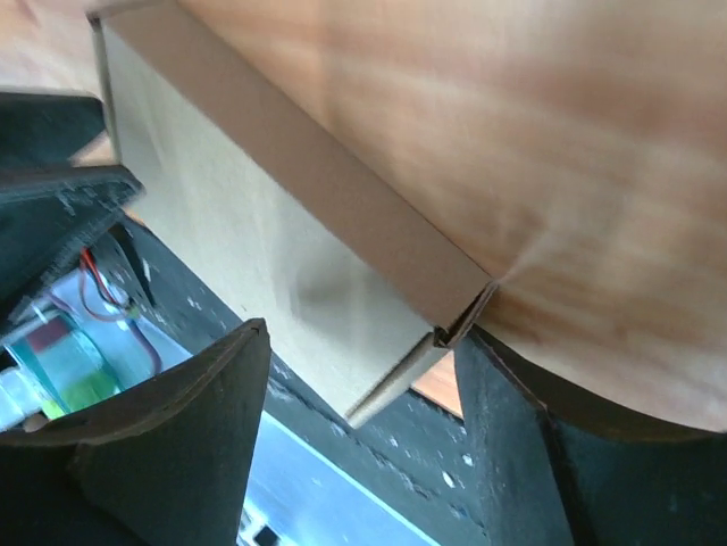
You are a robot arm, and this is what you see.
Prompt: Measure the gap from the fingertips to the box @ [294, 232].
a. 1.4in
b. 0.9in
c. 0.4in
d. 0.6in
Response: a

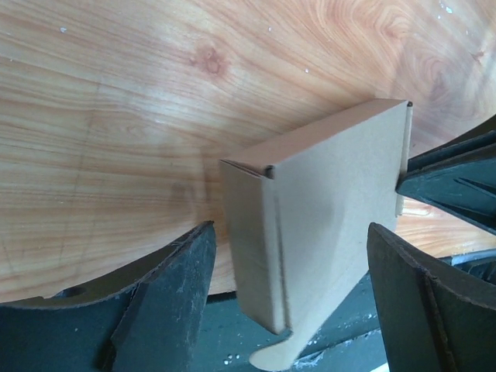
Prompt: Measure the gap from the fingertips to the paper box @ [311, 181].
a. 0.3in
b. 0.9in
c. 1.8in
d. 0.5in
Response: b

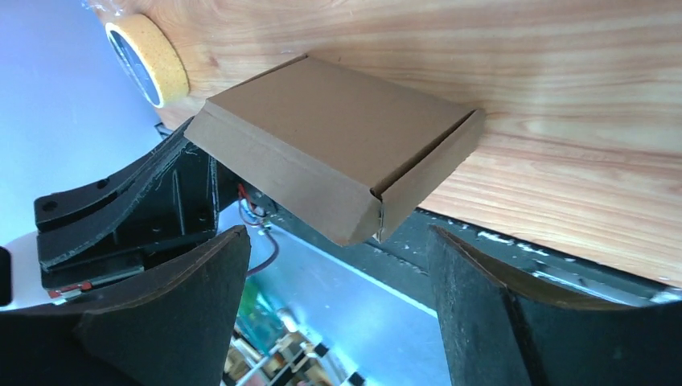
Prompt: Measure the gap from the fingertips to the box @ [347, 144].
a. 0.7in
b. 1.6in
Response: b

